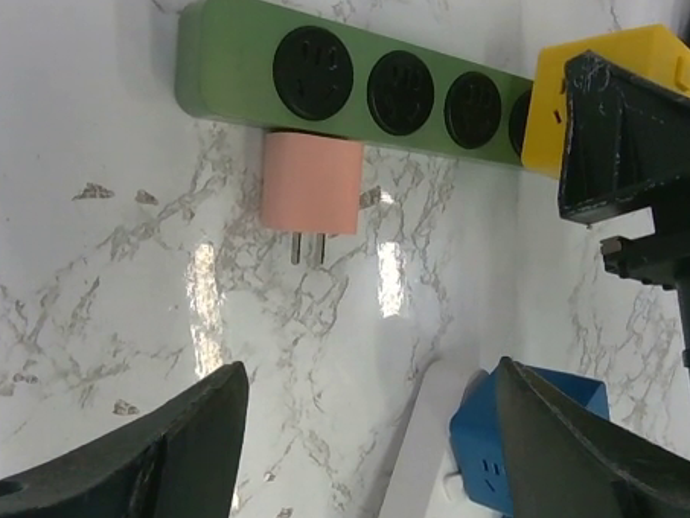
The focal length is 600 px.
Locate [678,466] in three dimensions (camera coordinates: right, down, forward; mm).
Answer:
(47, 29, 79)

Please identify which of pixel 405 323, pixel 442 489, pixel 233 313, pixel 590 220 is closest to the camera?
pixel 590 220

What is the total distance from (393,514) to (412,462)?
0.03m

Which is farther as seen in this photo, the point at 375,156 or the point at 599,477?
the point at 375,156

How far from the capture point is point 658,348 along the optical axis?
1.548 ft

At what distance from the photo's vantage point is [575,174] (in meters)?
0.25

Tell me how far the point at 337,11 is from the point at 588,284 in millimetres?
254

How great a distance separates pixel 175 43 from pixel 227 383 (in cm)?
17.4

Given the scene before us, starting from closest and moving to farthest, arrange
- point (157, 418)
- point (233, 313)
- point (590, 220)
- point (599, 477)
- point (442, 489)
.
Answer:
point (599, 477) → point (157, 418) → point (590, 220) → point (233, 313) → point (442, 489)

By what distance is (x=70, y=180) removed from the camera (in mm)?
238

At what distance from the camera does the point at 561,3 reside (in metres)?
0.37

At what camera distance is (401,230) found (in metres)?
0.32

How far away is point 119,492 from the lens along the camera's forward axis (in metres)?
0.08

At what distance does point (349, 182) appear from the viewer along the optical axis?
0.27 meters

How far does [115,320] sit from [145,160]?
67 millimetres

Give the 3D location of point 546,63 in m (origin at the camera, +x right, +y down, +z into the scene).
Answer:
(0.096, -0.093, 0.286)

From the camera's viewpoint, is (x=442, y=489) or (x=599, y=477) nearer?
(x=599, y=477)

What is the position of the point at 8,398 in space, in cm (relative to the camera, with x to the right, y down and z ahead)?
(-13.1, 5.4, 23.4)

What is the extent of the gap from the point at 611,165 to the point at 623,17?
8.61 inches

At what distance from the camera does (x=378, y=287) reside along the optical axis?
31.9 cm

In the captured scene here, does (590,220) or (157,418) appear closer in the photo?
(157,418)

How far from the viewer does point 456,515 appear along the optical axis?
31.0cm

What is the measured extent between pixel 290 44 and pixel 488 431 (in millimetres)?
196
